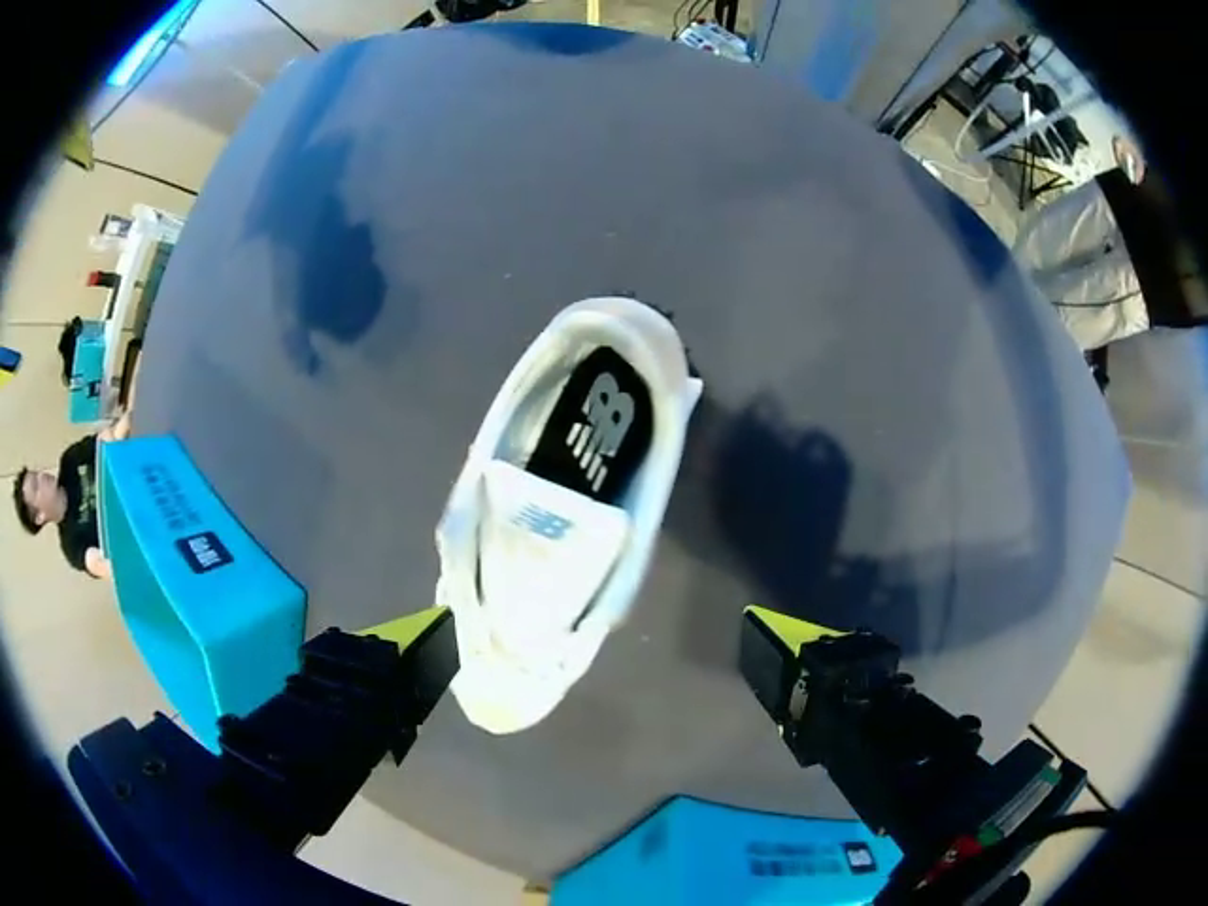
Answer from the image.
[request] Would the shoe at pixel column 565, row 510 go between two walls 4 cm apart?
[reply] no
